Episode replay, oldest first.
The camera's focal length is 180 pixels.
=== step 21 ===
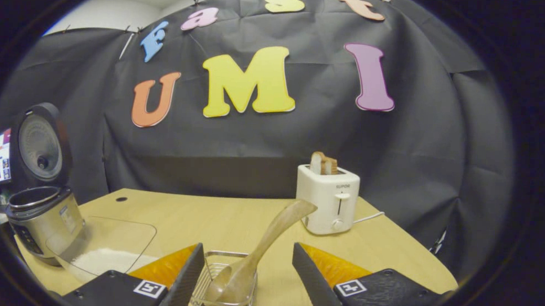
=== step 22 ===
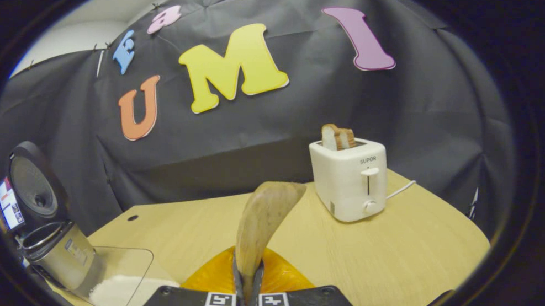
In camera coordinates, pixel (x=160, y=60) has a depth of 610 mm.
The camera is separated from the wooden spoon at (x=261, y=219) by 92 mm.
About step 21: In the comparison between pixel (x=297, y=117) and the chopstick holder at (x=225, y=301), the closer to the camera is the chopstick holder at (x=225, y=301).
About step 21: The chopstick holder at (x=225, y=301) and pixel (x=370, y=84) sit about 713 mm from each other.
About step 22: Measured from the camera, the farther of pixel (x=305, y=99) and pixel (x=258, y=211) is pixel (x=305, y=99).
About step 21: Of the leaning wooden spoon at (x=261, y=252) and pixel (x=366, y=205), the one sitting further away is pixel (x=366, y=205).
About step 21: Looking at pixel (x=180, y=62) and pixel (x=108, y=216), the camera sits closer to pixel (x=108, y=216).
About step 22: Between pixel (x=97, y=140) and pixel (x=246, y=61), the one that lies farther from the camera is pixel (x=97, y=140).
